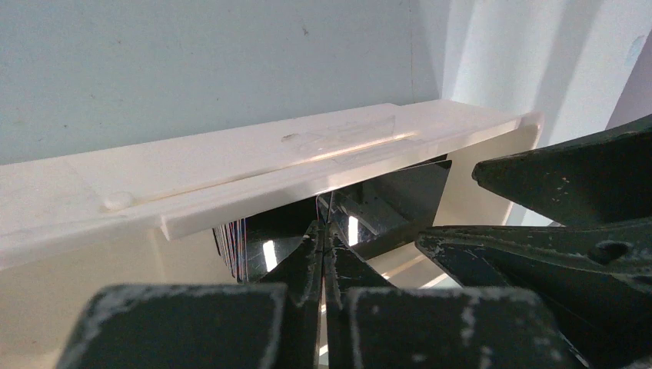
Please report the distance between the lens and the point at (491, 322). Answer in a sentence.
The distance between the lens and the point at (491, 322) is 0.032 m.

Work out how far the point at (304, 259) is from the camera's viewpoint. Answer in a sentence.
The distance from the camera to the point at (304, 259) is 0.096 m.

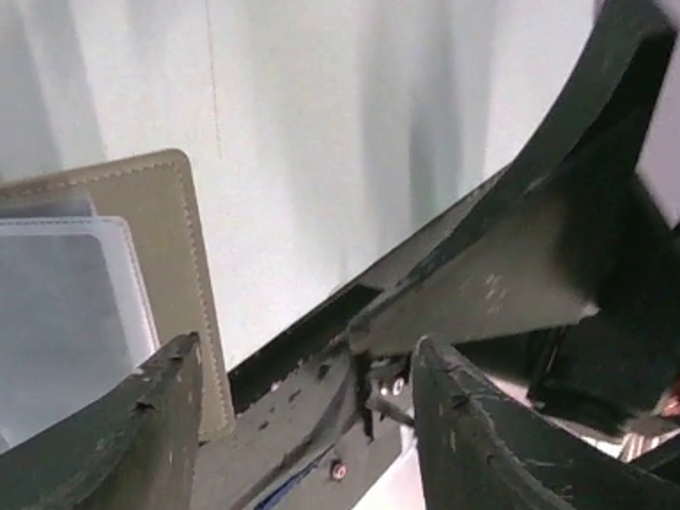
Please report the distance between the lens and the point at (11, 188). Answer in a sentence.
The distance between the lens and the point at (11, 188) is 0.216 m.

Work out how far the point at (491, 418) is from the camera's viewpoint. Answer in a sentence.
The distance from the camera to the point at (491, 418) is 0.101 m.

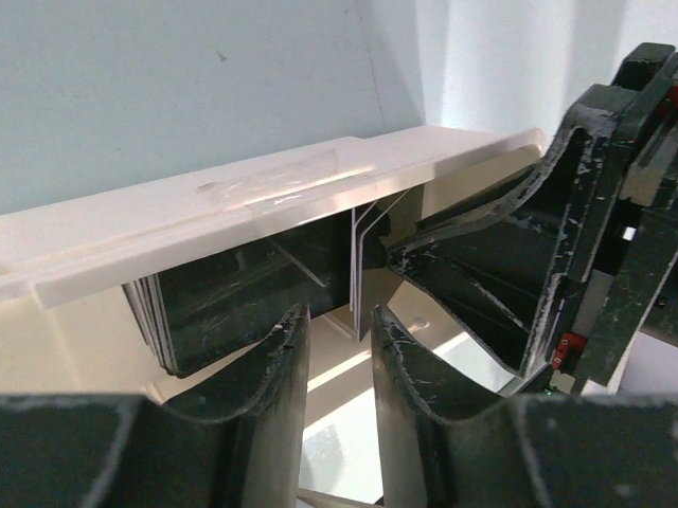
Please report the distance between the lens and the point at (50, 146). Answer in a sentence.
The distance between the lens and the point at (50, 146) is 0.141 m.

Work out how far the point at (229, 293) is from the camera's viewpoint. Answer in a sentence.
The distance from the camera to the point at (229, 293) is 0.159 m.

